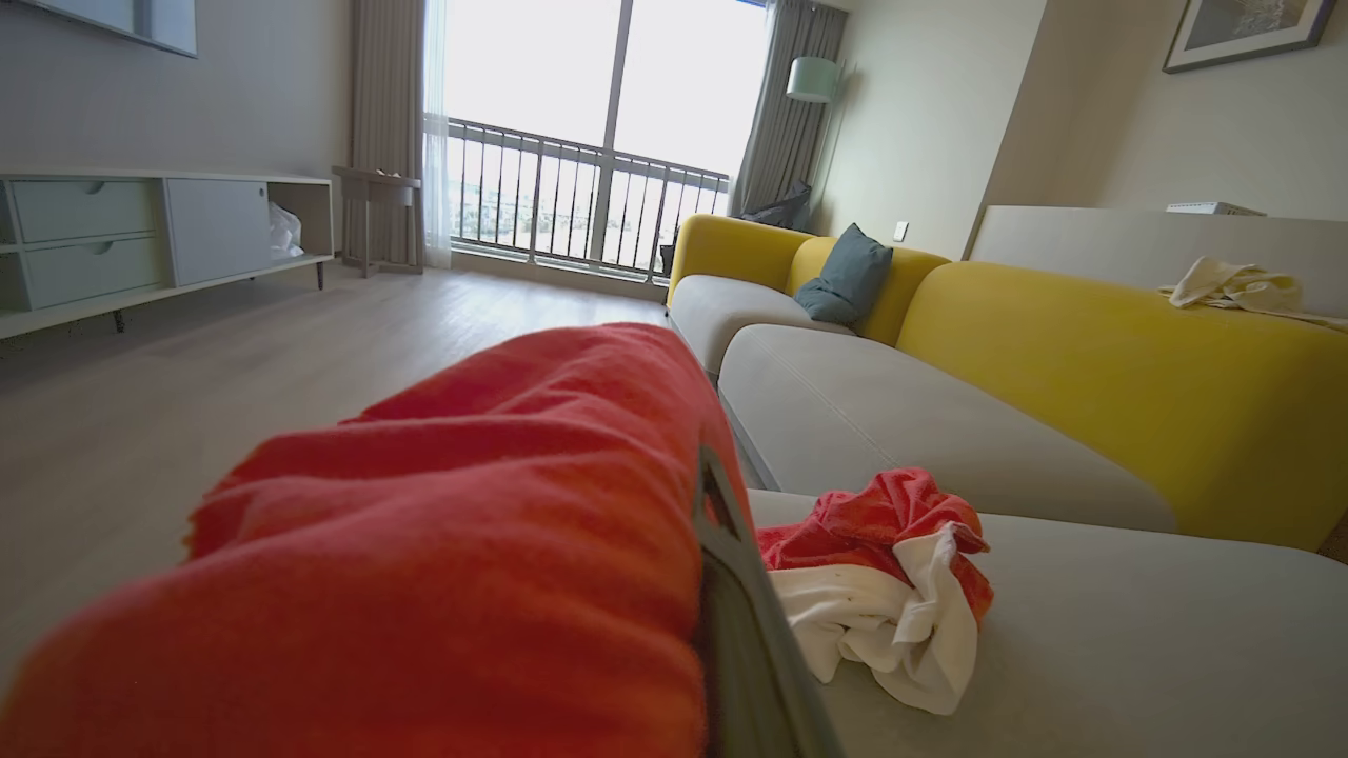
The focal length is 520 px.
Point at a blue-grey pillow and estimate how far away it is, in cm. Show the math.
Location: (854, 275)
Edge pixels: (820, 319), (879, 243)
Apparent span = √((879 − 820)² + (319 − 243)²) = 96 px
True span ≈ 33.3 cm
Depth = focal length × true span ÷ apparent span = 520 × 33.3 ÷ 96 = 180.4 cm
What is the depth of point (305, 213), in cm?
229.4
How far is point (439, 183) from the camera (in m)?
3.25
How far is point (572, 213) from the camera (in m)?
3.67
